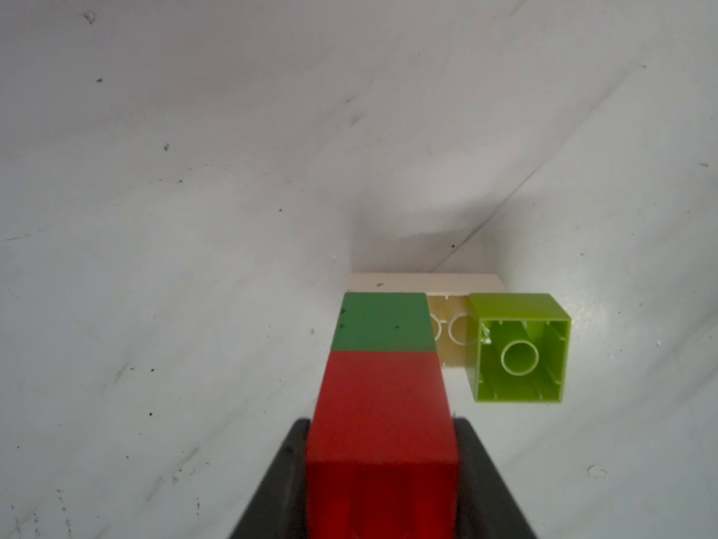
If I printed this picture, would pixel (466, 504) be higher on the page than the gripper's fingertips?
no

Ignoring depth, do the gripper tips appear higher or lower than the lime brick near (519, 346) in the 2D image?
lower

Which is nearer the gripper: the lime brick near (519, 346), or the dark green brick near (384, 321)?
the dark green brick

